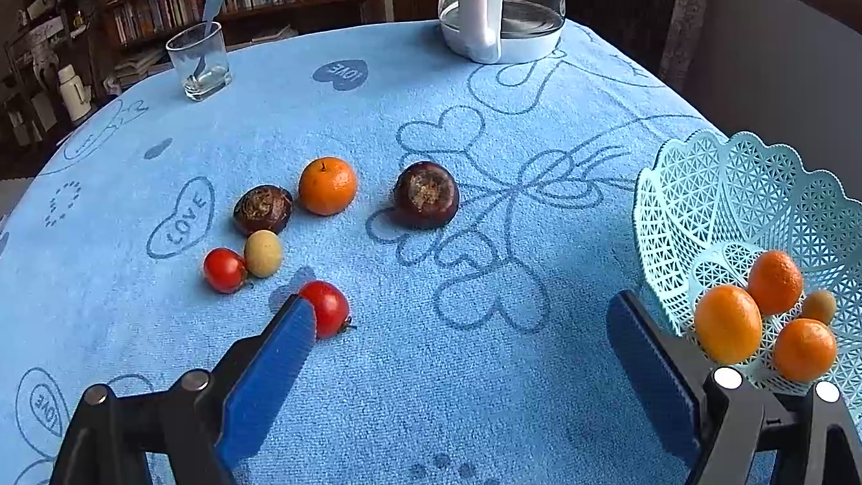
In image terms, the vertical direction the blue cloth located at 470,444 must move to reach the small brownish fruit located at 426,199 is up.
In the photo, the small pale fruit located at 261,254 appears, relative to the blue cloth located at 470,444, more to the left.
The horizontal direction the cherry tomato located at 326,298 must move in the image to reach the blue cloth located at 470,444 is right.
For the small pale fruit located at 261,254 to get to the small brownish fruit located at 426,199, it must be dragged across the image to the right.
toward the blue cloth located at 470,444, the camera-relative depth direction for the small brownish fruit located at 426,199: closer
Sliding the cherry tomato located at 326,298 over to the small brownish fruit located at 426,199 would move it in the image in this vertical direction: up.
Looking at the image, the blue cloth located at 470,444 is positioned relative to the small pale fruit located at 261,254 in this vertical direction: down.
